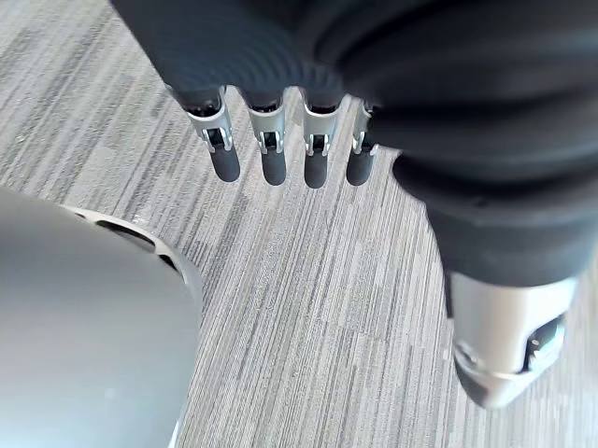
**The spot at pixel column 213, row 390 and the spot at pixel column 385, row 273: which of them is farther from the lens?**
spot at pixel column 385, row 273

**What distance is the spot at pixel column 324, row 353 from the camera at? In metres, please. Leave out the unit.**
0.750

**How far into the scene is the spot at pixel column 79, row 107, counting from the camera? In metres, please. Leave out the unit.**
0.489

**Guess how far the spot at pixel column 38, row 189 is from the lens. In metres, please. Leave out the unit.**
0.450

**What is the distance between the camera and the spot at pixel column 405, row 296? In metres, please. Leave out the unit.**
0.977

**Tell me the distance between the camera and the spot at pixel column 385, row 385. In metres, please. Leave out the unit.**
0.881

**Distance between the spot at pixel column 38, row 189 and the spot at pixel column 385, row 273 please
In metres, please. Leave out the unit.**
0.852

